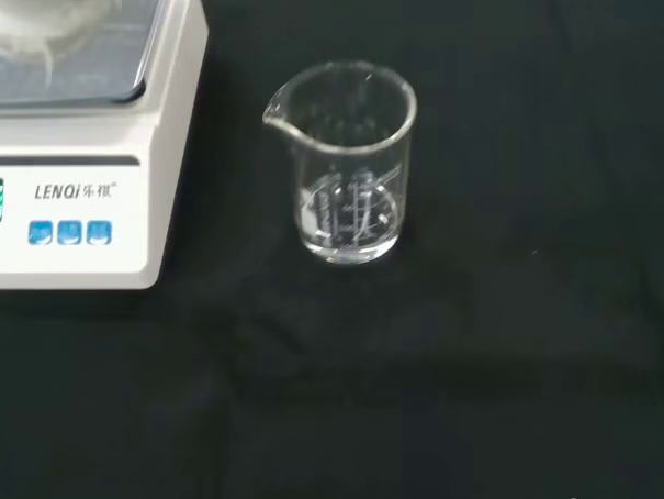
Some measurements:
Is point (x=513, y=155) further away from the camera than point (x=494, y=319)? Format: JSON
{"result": true}
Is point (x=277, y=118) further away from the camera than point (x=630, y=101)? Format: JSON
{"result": false}
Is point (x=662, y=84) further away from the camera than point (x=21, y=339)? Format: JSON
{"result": true}
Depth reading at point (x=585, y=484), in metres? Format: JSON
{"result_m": 0.313}
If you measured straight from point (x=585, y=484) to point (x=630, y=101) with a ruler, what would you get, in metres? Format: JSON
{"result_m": 0.273}
